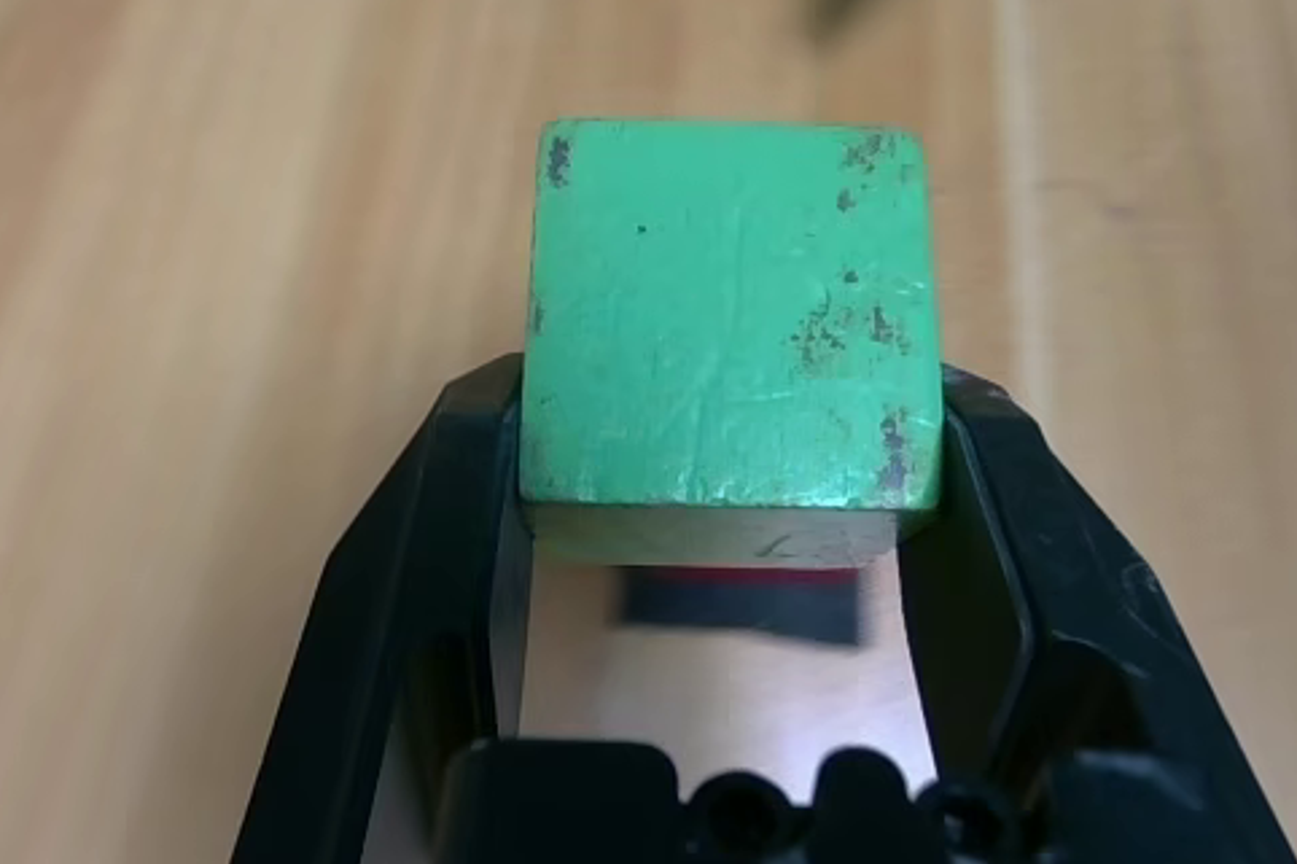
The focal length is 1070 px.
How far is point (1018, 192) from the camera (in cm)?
24.6
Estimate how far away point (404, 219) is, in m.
0.239
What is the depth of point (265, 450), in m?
0.214
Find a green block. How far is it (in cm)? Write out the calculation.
Location: (735, 364)
Endpoints: (528, 343), (937, 343)
Span in the image = 937 - 528 = 409 px
Physical span: about 3.9 cm
Depth = focal length * physical span / span in the image = 1070 * 3.9 / 409 = 10.2 cm
